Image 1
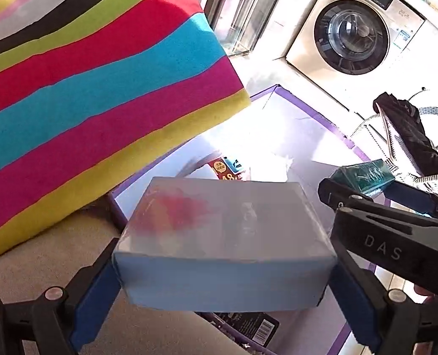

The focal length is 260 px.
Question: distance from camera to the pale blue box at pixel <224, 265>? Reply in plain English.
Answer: Its depth is about 8.6 centimeters.

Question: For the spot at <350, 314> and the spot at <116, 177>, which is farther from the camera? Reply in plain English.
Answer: I'd go with the spot at <116, 177>.

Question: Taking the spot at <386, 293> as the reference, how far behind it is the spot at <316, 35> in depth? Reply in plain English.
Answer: About 126.0 centimeters further away.

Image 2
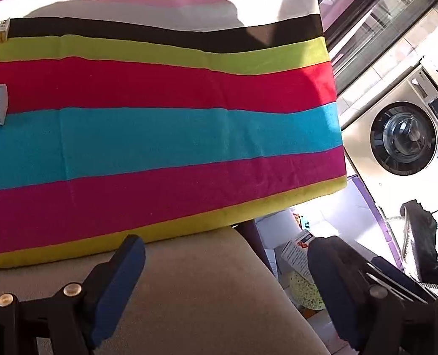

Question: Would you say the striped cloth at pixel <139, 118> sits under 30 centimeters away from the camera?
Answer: Yes

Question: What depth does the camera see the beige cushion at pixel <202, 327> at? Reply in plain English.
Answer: That's 14.1 centimeters.

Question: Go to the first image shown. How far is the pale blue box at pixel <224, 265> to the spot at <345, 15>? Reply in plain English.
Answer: Roughly 168.1 centimeters.

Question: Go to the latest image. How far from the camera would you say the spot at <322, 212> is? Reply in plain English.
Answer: Maybe 50.8 centimeters.

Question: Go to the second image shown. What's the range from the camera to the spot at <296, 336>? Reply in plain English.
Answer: 16.1 centimeters from the camera.

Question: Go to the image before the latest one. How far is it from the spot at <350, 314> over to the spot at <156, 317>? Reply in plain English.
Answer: About 9.8 centimeters apart.

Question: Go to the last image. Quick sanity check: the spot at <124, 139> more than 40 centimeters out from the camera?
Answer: No

